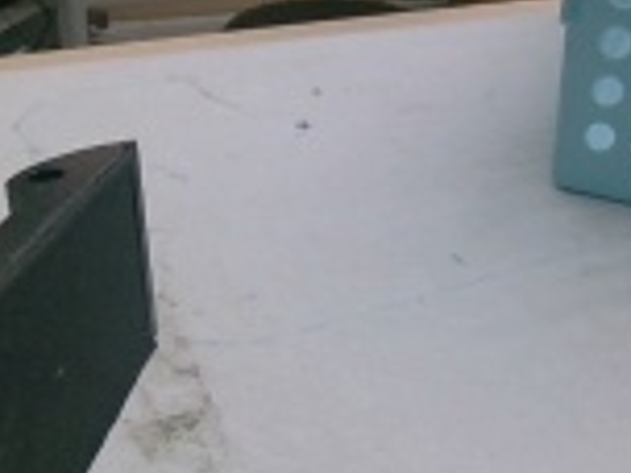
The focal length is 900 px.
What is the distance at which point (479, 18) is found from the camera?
46.1 cm

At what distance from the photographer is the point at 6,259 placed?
8.0 cm

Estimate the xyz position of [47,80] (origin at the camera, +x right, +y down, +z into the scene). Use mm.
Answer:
(-105, -62, 366)

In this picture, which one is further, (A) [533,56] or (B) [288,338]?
(A) [533,56]

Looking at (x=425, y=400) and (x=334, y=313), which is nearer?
(x=425, y=400)

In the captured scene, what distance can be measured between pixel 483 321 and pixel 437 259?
3.1cm

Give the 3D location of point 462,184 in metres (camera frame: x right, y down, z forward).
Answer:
(0.049, -0.017, 0.294)

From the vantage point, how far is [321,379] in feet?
0.688

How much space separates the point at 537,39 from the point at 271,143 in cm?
17.9

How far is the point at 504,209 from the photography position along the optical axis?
280mm

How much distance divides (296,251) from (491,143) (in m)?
0.102

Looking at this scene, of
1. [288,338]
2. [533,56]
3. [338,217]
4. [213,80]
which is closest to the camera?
[288,338]

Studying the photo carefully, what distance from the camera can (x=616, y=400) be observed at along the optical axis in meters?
0.203

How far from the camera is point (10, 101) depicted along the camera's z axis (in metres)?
0.348

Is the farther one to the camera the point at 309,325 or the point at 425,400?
the point at 309,325

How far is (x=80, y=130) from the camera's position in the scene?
12.82 inches

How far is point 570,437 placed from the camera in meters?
0.193

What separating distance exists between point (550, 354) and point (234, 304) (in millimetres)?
80

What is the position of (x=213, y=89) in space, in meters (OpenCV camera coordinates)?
(-0.039, -0.059, 0.362)

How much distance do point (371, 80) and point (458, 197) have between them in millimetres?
105

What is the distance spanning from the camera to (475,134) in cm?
33.0

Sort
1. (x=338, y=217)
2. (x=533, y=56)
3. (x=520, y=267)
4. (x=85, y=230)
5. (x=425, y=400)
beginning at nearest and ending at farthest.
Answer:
(x=85, y=230), (x=425, y=400), (x=520, y=267), (x=338, y=217), (x=533, y=56)

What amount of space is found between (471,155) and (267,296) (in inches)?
4.30
